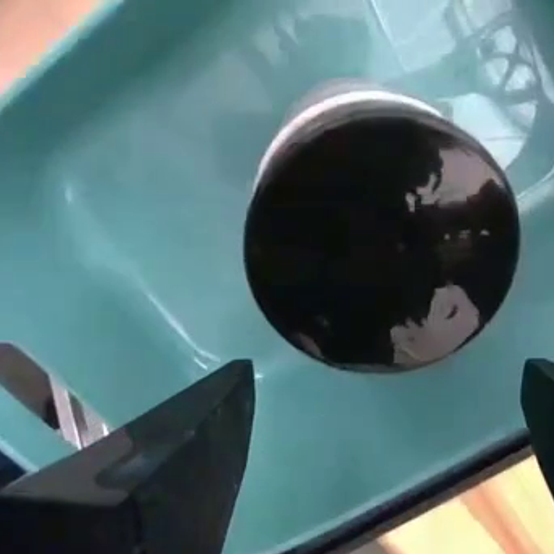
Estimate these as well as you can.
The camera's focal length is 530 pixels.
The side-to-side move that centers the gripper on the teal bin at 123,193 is 3.6 inches left.
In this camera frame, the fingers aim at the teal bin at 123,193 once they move up.
